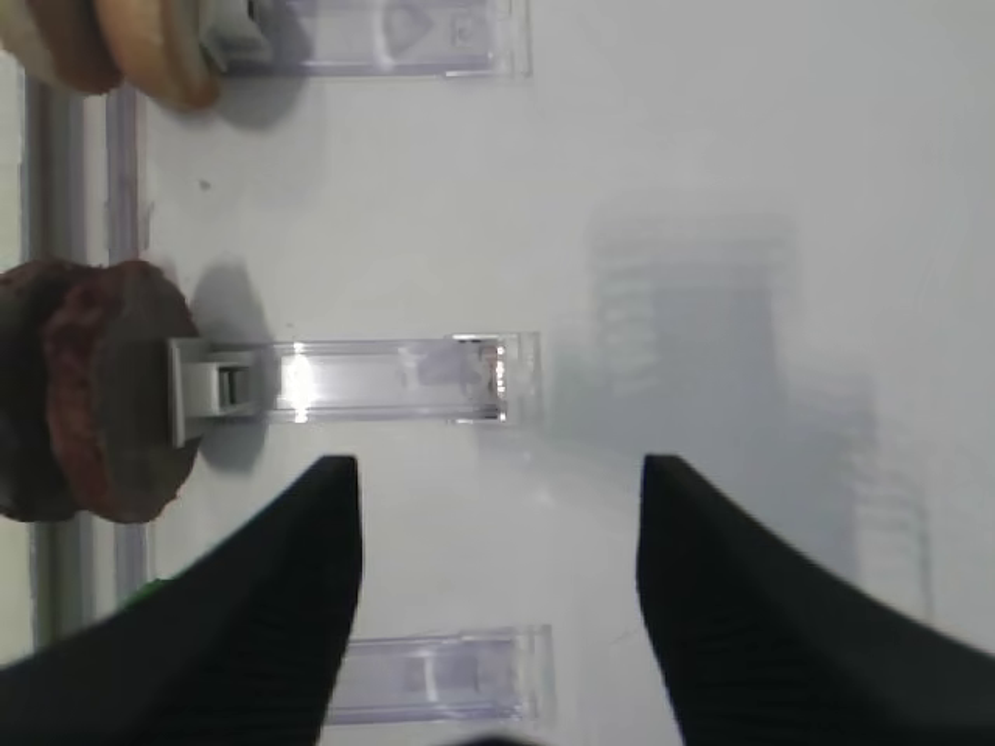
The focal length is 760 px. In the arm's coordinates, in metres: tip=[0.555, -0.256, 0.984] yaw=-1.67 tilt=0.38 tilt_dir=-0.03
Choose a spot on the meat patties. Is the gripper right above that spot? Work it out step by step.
Meat patties: pixel (94, 406)
Going straight down, the gripper lands at: (510, 406)
Offset right in the image ≈ -0.124 m
Offset up in the image ≈ 0.008 m
Image right, in the arm's axes = (cos(yaw), sin(yaw)) = (cos(-1.67), sin(-1.67)) = (-0.099, -0.995)
Image up, in the arm's axes = (-sin(yaw), cos(yaw)) = (0.995, -0.099)
Move = offset right · image right + offset up · image up = -0.124 · (-0.099, -0.995) + 0.008 · (0.995, -0.099) = (0.020, 0.123) m
Target = tip + move = (0.555, -0.256) + (0.020, 0.123) = (0.575, -0.133) m
Distance to move = √(0.020² + 0.123²) = 0.125 m
Lined up (within 0.02 m)? 0.125 ≥ 0.02, so no
